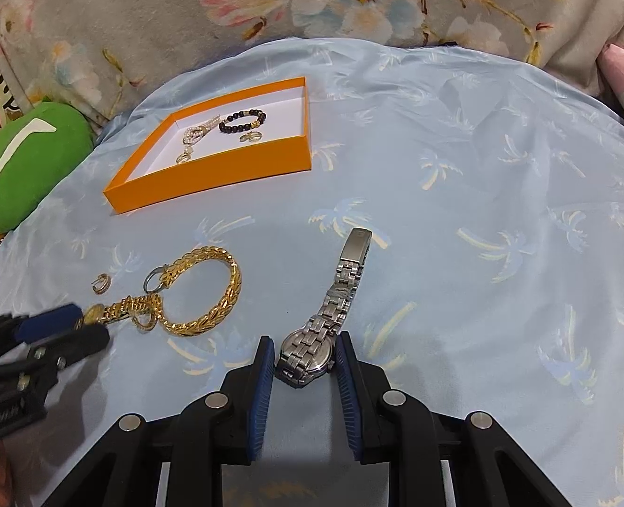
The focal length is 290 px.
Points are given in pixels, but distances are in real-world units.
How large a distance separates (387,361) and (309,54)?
16.54 inches

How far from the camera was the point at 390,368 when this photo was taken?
11.5cm

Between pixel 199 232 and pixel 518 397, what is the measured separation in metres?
0.22

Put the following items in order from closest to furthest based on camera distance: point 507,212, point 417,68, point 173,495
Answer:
point 173,495 → point 507,212 → point 417,68

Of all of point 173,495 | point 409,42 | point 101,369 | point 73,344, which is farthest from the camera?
point 409,42

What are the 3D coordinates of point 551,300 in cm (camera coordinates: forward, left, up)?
(11.7, -13.1, -2.3)

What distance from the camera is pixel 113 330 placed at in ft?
0.50

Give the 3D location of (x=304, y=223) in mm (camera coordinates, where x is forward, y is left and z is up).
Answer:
(189, 5, 20)

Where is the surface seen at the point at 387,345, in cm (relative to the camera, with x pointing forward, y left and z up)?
(12.3, -3.4, -4.1)

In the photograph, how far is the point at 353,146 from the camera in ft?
0.82

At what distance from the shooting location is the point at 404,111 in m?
0.29

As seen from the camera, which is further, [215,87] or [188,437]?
[215,87]

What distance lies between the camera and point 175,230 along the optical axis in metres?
0.21

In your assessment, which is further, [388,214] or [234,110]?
[234,110]

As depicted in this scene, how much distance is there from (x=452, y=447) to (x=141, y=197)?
0.29 meters

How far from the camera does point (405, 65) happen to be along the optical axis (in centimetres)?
33.6

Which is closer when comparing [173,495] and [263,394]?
[173,495]

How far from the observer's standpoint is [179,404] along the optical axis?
0.379 feet

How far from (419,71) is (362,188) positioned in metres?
0.27

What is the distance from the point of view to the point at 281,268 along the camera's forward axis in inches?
6.51

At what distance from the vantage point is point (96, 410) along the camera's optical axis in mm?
114

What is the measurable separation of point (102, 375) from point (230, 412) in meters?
0.12

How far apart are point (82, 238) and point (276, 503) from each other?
303 mm
